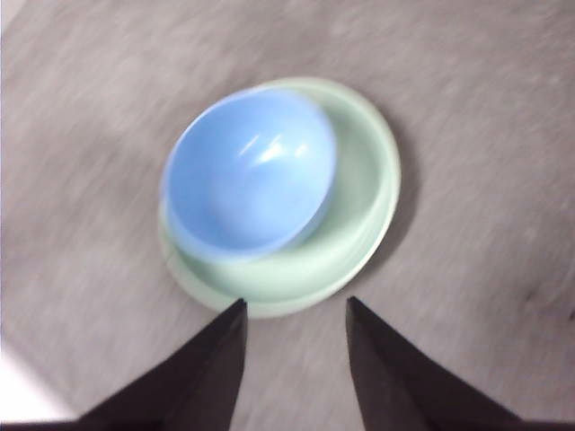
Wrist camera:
What's the left-right separation from the fingertips to the bowl @ column 247, row 175? Answer in centimetres. Round it. Leave out the unit. Positive means right.
Answer:
-4
What distance along the pointing axis separates the jaws from the bowl @ column 247, row 175? Answer in centimetres. Round it. Leave out the unit.
Answer:
23
